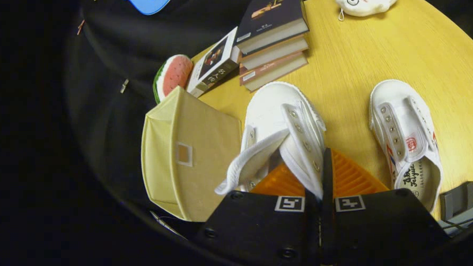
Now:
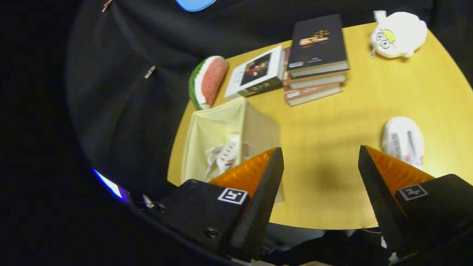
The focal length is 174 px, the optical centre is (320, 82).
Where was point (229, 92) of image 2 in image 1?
[189, 89]
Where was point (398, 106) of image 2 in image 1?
[384, 70]
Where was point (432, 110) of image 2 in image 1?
[431, 69]
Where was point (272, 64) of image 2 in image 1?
[226, 47]
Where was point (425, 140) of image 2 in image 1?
[430, 109]
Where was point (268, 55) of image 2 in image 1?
[224, 40]
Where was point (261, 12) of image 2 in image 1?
[218, 1]
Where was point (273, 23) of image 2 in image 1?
[232, 10]
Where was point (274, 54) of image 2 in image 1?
[230, 36]
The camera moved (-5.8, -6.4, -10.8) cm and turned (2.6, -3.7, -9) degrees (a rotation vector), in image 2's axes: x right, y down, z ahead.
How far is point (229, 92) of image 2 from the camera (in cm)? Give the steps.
In image 1: (189, 89)
Lens distortion: too large to triangulate
Depth by eye ≈ 61.0 cm
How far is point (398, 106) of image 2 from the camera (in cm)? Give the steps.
In image 1: (384, 70)
Lens distortion: too large to triangulate
Depth by eye ≈ 42.1 cm
